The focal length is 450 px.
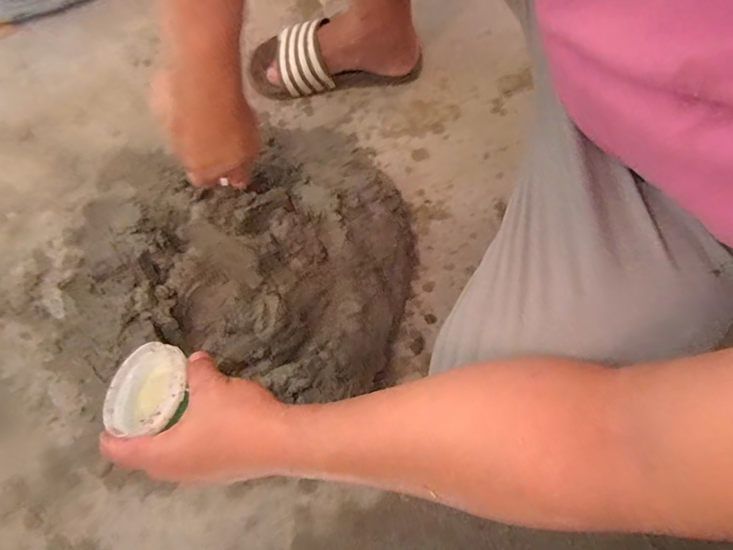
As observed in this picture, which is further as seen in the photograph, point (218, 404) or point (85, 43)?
point (85, 43)

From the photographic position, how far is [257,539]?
59.1cm

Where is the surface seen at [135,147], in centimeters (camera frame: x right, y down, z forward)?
(-36.0, -19.9, 70.0)

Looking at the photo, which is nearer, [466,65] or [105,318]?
[105,318]

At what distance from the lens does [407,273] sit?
0.640 metres

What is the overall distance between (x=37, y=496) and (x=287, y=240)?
47.0 centimetres

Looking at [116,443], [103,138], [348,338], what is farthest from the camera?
[103,138]

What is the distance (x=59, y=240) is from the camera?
0.666 m

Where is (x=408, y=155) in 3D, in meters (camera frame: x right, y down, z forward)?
(0.066, -0.184, 0.686)

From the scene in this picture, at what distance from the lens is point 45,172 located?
2.274 feet

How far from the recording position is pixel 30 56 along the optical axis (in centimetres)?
74.3

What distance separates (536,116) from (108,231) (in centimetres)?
66.8

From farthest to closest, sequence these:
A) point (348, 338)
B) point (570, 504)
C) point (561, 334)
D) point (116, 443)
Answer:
point (348, 338)
point (116, 443)
point (561, 334)
point (570, 504)

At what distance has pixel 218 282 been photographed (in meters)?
0.630

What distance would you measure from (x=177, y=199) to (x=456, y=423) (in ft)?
1.612

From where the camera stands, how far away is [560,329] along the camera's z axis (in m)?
0.314

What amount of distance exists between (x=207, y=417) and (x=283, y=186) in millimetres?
372

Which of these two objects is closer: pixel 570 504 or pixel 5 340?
pixel 570 504

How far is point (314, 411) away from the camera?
31.6 centimetres

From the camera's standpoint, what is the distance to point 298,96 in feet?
2.293

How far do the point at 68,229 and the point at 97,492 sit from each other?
37.4 centimetres

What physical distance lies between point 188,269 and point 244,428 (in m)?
0.359

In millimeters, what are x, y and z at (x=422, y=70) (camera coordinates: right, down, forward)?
(91, -333, 720)
